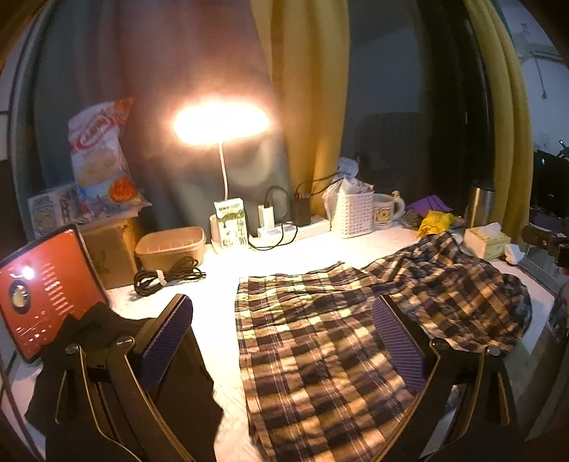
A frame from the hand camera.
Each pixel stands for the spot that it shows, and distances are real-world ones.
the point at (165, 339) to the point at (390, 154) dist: 77.6 cm
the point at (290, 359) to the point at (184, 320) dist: 16.7 cm
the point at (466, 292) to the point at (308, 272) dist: 28.5 cm
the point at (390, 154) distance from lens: 64.6 cm
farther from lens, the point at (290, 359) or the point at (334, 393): the point at (290, 359)
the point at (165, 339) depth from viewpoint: 7.3 cm
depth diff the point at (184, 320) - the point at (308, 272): -30.4 cm
